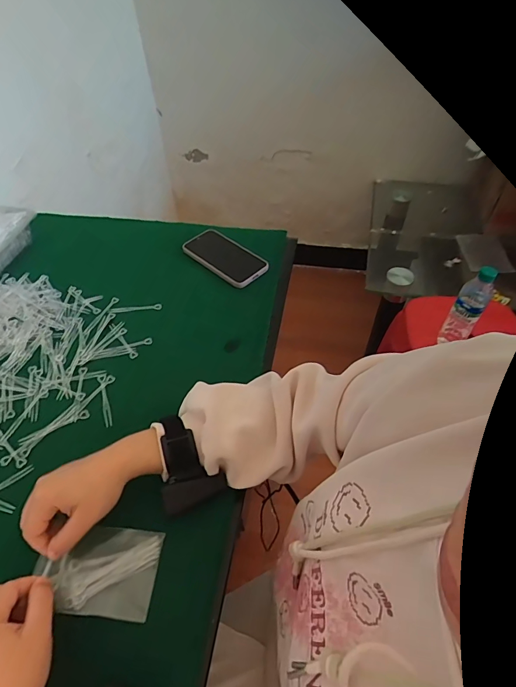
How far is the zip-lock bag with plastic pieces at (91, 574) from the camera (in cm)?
40.7
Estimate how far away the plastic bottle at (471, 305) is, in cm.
89.6
